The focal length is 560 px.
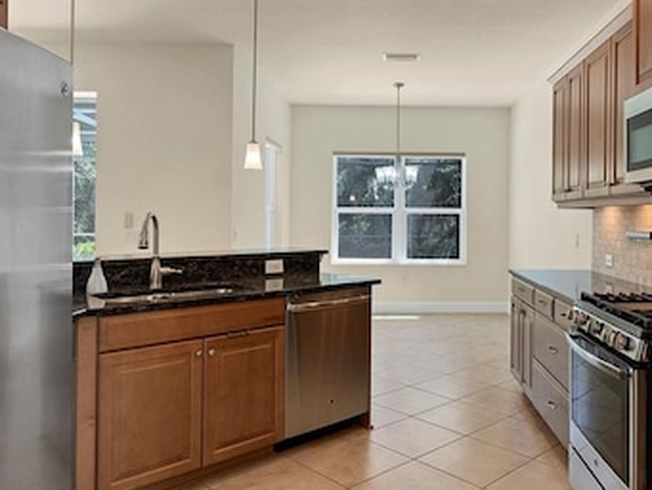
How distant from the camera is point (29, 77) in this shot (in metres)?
1.78

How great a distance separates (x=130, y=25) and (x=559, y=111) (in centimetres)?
335

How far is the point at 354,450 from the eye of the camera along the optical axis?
330 cm

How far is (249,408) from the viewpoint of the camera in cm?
309

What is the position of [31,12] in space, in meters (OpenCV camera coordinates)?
(-2.08, -1.70, 4.40)

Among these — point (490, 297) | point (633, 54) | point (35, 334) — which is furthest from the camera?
point (490, 297)

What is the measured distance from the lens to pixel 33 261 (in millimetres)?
1835

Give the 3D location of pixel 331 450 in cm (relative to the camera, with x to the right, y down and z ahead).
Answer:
(6, 117, 332)

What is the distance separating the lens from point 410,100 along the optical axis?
6879 mm

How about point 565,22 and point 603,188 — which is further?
point 565,22

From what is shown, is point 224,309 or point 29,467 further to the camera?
point 224,309

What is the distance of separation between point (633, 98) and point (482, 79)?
135 inches

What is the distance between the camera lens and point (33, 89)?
180 centimetres

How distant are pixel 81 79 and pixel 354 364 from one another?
3499 millimetres

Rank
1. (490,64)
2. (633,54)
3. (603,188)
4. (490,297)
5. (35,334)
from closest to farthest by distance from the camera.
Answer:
1. (35,334)
2. (633,54)
3. (603,188)
4. (490,64)
5. (490,297)

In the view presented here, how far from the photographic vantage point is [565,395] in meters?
2.87

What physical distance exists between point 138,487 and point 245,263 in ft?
4.63

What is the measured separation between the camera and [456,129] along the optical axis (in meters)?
7.22

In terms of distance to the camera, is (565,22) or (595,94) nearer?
(595,94)

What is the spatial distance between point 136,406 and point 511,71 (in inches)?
174

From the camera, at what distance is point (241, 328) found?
9.99ft

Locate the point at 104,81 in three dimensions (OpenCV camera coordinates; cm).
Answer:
(-185, -142, 514)

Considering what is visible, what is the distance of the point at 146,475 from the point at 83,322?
77 cm
